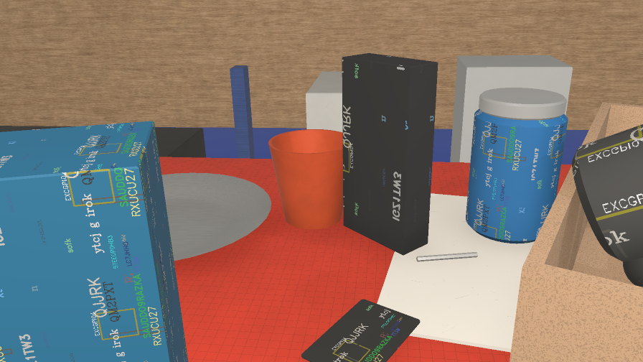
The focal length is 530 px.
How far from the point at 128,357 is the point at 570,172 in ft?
1.026

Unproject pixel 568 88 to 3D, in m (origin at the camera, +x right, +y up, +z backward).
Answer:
(1.073, 0.402, -2.291)

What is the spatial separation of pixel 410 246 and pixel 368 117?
0.427 feet

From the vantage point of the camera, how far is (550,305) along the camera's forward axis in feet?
0.845

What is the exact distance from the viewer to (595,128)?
480 mm

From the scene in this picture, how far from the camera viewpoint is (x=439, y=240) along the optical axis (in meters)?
0.533

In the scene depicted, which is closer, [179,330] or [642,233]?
[179,330]

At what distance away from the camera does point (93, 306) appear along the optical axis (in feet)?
0.725

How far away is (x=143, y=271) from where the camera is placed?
22.0 centimetres

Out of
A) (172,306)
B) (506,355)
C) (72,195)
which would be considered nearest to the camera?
(72,195)

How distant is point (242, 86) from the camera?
209.8cm

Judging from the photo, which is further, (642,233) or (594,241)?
(594,241)

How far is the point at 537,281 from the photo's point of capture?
0.843ft

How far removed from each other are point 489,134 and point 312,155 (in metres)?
0.171

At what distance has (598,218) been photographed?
13.04 inches

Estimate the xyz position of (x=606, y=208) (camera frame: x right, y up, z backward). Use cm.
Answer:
(17.8, -1.7, -32.8)

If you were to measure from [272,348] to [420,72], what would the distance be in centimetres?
25.6
